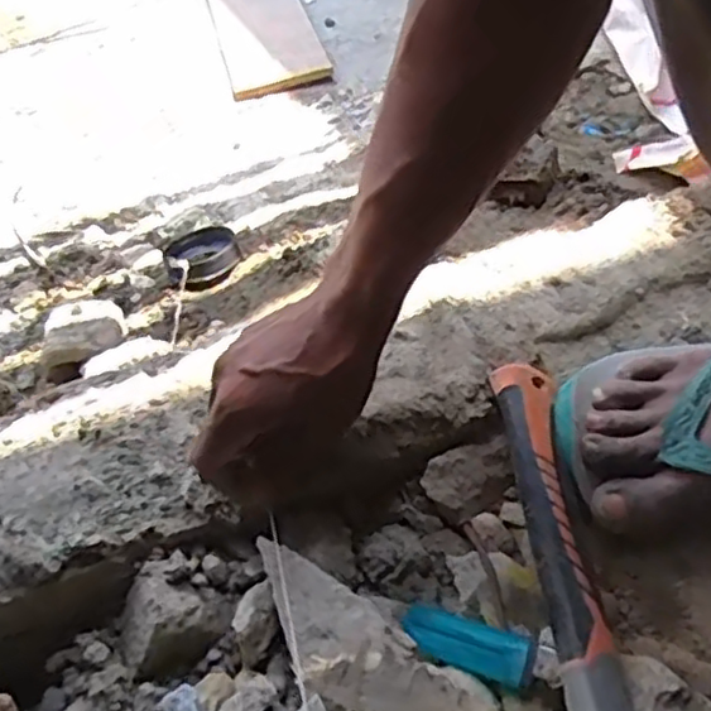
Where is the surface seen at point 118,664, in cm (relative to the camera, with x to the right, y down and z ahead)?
(-13.7, 17.7, 45.6)

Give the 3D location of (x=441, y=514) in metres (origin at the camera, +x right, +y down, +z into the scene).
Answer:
(0.049, 0.094, 0.494)

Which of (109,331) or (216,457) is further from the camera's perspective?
(109,331)

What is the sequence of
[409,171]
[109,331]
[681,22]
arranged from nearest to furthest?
[681,22], [409,171], [109,331]

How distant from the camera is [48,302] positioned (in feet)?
2.808

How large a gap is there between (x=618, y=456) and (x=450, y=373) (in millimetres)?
105

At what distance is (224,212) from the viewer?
94.3cm

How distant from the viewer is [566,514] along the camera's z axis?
1.441 ft

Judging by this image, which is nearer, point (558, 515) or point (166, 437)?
point (558, 515)

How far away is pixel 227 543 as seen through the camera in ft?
1.561

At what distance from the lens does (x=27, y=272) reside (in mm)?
902

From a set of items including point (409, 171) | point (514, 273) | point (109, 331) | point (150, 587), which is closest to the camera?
point (409, 171)

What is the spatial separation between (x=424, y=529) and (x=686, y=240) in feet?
0.934

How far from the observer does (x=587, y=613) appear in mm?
408

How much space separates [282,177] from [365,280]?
2.048 feet

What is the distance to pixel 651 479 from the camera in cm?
47.2

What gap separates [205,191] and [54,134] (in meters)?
0.417

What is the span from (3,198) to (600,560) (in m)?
1.052

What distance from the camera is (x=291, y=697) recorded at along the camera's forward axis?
17.53 inches

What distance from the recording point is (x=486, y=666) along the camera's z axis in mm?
423

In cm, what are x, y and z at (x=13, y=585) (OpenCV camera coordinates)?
(-19.7, 13.2, 44.7)

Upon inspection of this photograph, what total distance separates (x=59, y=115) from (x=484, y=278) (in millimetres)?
964

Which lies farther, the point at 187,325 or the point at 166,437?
the point at 187,325
